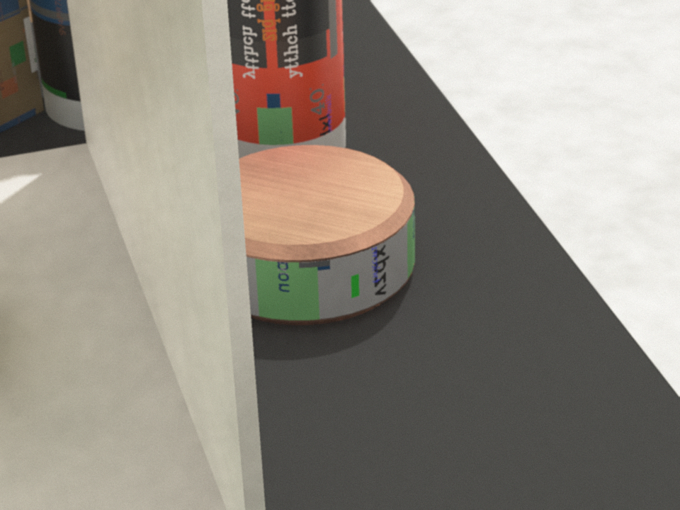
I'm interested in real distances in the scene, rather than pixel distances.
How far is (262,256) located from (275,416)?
6.2 centimetres

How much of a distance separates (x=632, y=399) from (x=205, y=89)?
0.715ft

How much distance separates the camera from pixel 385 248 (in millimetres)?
531

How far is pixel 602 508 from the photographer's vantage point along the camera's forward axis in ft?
1.471

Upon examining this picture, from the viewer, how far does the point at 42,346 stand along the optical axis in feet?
1.711

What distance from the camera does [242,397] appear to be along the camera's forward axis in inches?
15.30

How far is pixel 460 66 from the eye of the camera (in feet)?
7.347

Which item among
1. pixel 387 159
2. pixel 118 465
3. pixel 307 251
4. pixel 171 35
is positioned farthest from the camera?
pixel 387 159

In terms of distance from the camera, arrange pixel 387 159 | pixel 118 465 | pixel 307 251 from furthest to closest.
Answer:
pixel 387 159 → pixel 307 251 → pixel 118 465

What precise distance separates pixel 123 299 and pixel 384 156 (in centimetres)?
15.7

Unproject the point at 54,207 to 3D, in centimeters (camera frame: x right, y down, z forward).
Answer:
(-11.9, -2.0, 60.7)

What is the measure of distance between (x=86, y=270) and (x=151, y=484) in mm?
133

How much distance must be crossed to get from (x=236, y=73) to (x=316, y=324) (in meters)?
0.134

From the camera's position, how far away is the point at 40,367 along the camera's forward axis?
51.1 centimetres

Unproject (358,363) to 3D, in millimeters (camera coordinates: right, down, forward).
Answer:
(6, 39, 517)

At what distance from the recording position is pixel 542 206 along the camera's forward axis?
6.130 feet

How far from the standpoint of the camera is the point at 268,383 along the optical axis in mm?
508

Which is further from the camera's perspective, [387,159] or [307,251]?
[387,159]

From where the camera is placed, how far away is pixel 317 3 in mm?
602

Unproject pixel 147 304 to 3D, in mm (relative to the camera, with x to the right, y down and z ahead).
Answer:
(-72, 18, 543)

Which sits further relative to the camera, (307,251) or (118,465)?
(307,251)

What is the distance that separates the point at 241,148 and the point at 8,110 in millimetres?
122
